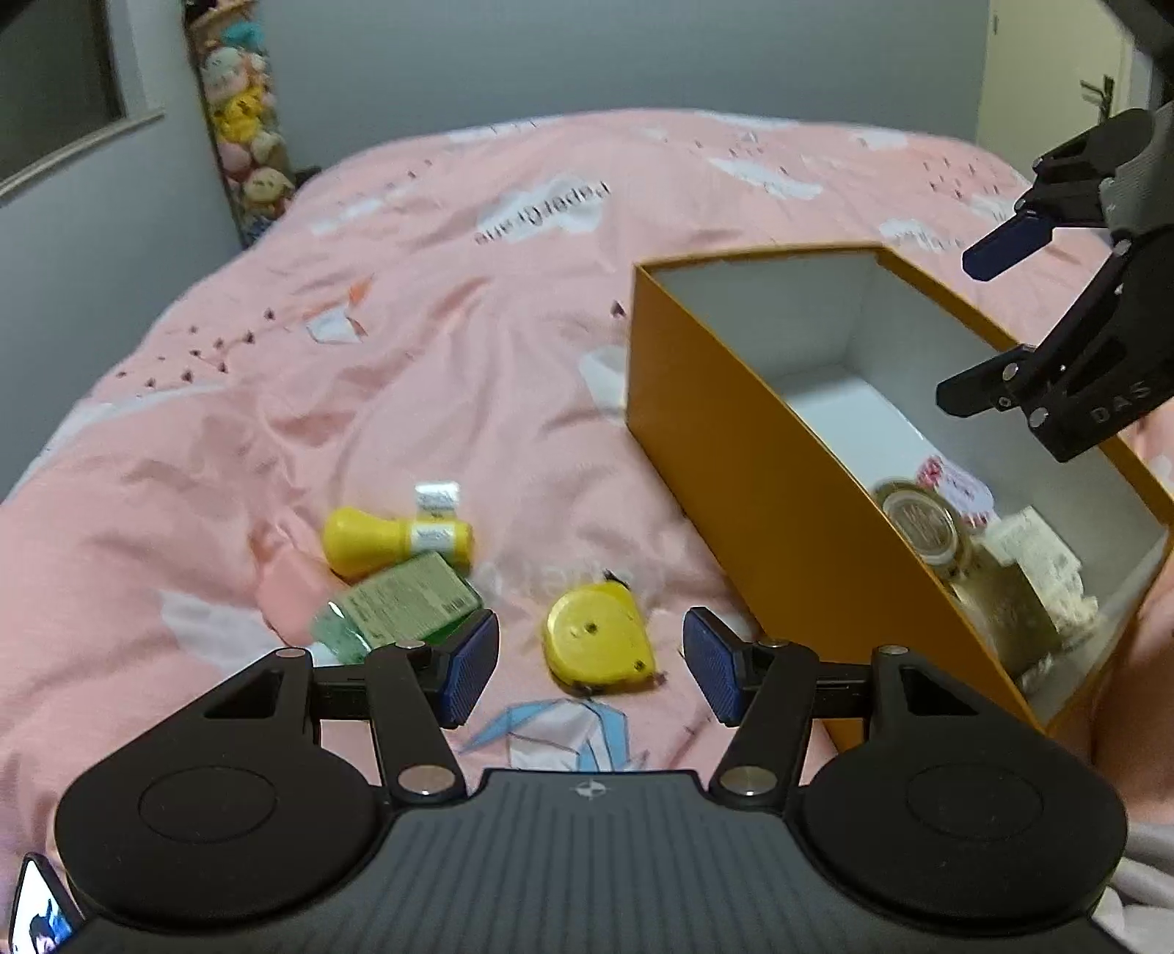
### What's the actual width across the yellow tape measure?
around 5.1 cm

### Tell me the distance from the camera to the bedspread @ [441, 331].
around 40.9 cm

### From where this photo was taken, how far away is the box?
around 24.8 cm

